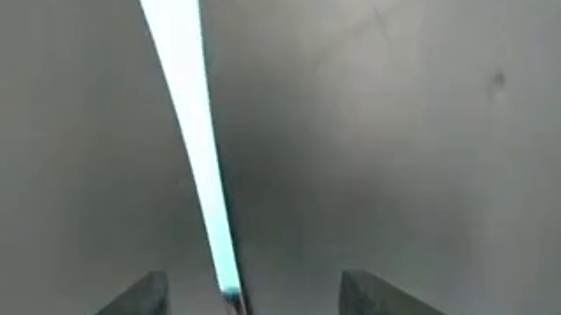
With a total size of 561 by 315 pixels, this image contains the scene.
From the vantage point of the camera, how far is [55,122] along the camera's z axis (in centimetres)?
15.0

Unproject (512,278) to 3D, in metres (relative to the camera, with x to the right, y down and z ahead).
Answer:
(0.060, 0.032, 0.157)

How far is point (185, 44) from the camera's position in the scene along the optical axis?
0.149 metres

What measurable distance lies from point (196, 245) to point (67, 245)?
3.7 cm

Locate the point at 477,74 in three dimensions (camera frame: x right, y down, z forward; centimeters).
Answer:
(4.9, -2.0, 15.4)

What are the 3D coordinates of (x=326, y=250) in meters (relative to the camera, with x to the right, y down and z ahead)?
(0.012, 0.025, 0.155)

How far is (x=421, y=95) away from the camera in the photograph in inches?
6.04

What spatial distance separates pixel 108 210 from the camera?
152mm

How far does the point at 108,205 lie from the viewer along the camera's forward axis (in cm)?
15.2

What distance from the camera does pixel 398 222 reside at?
0.510ft

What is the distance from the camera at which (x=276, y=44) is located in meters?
0.151

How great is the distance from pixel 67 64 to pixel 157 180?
40 millimetres

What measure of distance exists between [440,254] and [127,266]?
8.5 cm

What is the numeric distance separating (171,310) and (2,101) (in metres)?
0.075

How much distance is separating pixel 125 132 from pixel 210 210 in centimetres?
3.1

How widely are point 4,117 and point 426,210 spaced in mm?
117

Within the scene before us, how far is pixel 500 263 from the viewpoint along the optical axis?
0.157m

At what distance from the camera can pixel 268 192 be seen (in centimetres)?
15.4
